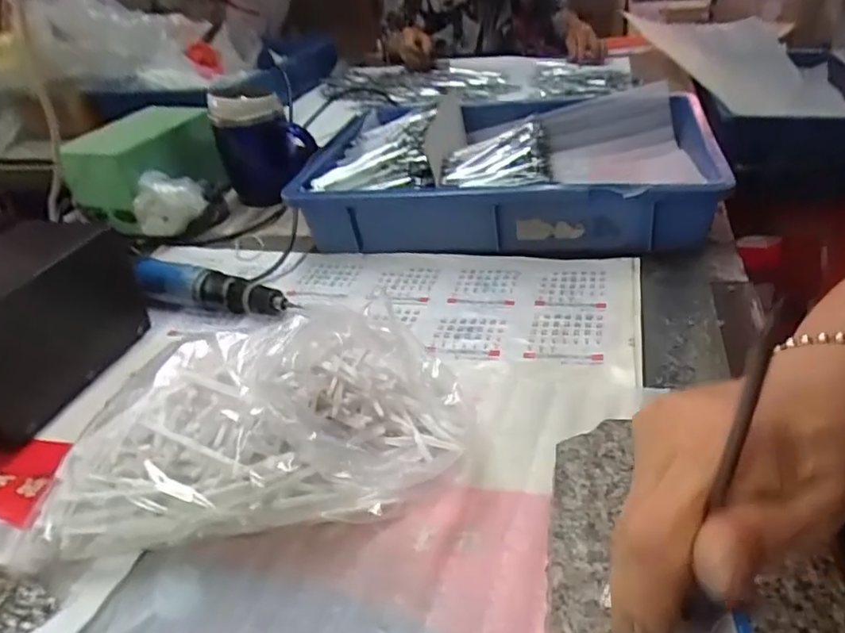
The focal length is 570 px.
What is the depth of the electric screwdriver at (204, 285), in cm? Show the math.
Opposite edges: (134, 276), (296, 305)
Real span parallel to the image plane ≈ 15.2 cm
Span in pixels = √((296 - 134)² + (305 - 276)²) = 165 px
Depth = focal length × real span / span in pixels = 570 × 15.2 / 165 = 52.5 cm
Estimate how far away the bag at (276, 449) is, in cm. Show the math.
Opposite edges: (56, 474), (469, 416)
Real span parallel to the image plane ≈ 25.9 cm
Span in pixels = √((469 - 56)² + (474 - 416)²) = 417 px
Depth = focal length × real span / span in pixels = 570 × 25.9 / 417 = 35.4 cm
